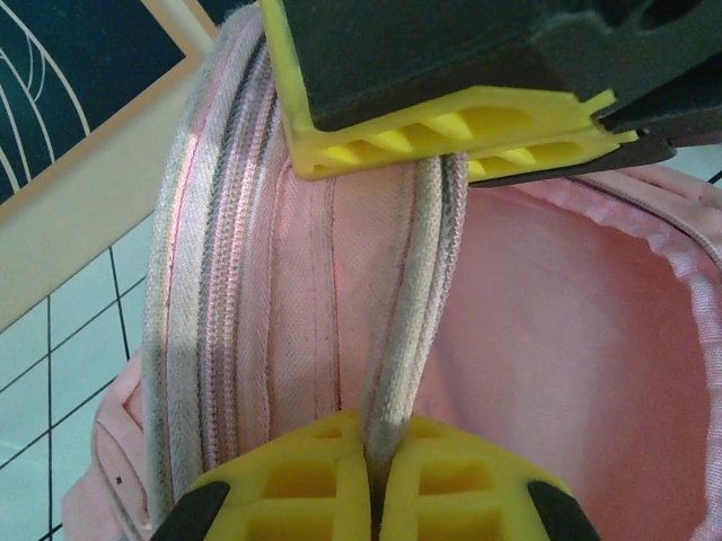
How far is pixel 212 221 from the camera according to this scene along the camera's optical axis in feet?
0.292

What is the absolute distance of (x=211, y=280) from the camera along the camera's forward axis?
0.089 m

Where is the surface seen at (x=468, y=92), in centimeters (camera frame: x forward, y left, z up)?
(5.3, -1.3, 2.2)

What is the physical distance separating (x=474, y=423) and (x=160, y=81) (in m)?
0.455

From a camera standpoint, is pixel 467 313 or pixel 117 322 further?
pixel 117 322

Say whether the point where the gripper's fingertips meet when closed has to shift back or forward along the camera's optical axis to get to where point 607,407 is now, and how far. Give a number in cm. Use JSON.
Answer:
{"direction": "forward", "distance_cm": 8.8}

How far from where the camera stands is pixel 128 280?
0.495 meters

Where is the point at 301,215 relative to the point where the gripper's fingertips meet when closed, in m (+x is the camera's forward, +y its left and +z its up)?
(0.002, 0.014, 0.046)

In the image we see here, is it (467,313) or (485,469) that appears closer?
(485,469)

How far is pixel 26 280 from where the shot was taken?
52.8 centimetres

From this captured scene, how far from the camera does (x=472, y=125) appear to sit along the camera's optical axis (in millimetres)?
66

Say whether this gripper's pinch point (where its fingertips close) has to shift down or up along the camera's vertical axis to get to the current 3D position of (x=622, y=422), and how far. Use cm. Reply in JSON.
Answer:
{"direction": "down", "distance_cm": 2.5}

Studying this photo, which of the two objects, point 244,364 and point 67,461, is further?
point 67,461

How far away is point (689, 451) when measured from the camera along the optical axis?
155 millimetres

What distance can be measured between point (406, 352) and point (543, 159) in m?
0.044

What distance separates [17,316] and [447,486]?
25.65 inches

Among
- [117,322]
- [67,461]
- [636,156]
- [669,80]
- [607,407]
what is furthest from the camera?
[117,322]

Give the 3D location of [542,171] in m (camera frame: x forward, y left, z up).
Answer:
(0.090, -0.037, 0.020)

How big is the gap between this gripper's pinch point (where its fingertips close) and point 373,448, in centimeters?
2.1

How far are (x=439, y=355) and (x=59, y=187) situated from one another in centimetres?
46.6

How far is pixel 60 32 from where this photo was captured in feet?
1.317

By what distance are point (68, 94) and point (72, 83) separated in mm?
11

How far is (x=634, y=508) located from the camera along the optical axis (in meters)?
0.162

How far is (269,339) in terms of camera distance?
0.094 meters

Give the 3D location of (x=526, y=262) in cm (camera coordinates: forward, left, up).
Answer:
(22.1, -8.3, 0.5)

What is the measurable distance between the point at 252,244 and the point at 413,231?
35 mm

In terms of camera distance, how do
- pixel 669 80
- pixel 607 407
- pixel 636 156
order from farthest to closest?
1. pixel 607 407
2. pixel 636 156
3. pixel 669 80
